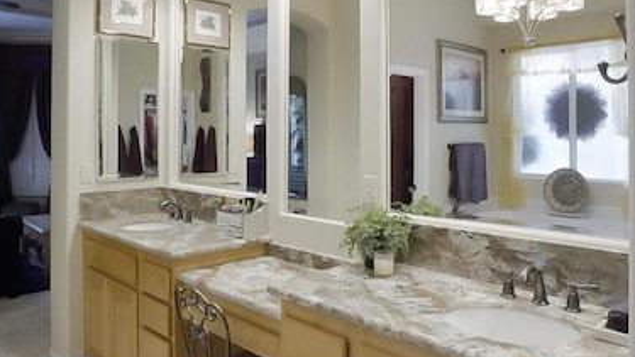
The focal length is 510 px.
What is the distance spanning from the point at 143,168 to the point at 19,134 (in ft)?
16.5

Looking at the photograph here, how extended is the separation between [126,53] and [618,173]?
3.04 meters

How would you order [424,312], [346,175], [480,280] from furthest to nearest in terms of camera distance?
[346,175] > [480,280] > [424,312]

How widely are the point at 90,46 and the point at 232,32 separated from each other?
37.6 inches

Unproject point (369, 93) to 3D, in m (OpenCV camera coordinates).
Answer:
(0.22, -0.36, 2.14)

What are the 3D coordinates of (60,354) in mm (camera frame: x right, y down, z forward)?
(-1605, 1090, 3370)

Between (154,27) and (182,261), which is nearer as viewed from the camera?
(182,261)

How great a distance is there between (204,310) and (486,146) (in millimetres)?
1247

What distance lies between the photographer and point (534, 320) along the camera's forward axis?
1.53 metres

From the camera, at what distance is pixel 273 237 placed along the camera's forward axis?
266 centimetres

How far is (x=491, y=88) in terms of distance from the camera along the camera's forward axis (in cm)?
187

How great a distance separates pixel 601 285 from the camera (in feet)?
5.02

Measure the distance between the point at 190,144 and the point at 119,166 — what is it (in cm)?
49

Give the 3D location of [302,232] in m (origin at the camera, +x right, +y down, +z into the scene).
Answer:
(-0.07, 0.25, 2.50)

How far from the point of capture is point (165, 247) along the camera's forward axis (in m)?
2.49

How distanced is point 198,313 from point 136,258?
656mm

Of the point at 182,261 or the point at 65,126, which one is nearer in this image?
the point at 182,261

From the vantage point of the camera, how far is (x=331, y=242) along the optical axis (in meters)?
2.35

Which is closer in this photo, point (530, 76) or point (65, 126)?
point (530, 76)

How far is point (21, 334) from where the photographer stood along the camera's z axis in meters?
3.85

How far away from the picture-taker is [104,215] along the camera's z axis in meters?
3.41

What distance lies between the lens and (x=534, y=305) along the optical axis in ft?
5.20

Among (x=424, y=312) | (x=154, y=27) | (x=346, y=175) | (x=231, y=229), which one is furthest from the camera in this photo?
(x=154, y=27)
